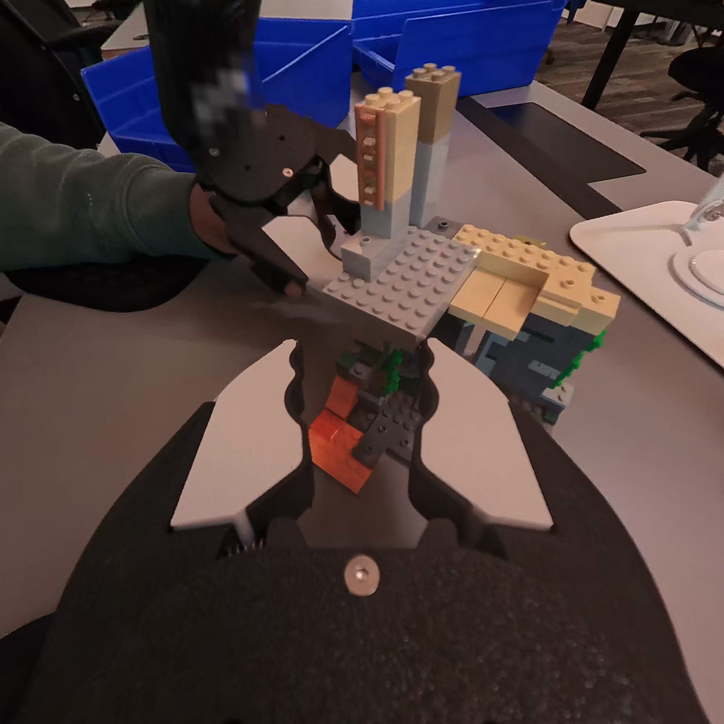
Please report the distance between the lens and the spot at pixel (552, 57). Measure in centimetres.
The camera is 295.0 cm from the spot at pixel (552, 57).
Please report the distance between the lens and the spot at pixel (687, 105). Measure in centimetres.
The camera is 228.9 cm from the spot at pixel (687, 105).
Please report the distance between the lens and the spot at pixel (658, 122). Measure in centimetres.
The camera is 213.3 cm from the spot at pixel (658, 122).
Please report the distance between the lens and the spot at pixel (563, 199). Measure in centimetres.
The camera is 34.5 cm from the spot at pixel (563, 199).
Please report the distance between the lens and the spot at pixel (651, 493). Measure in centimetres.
The camera is 17.4 cm from the spot at pixel (651, 493).
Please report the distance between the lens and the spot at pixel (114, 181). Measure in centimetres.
The camera is 23.3 cm from the spot at pixel (114, 181).
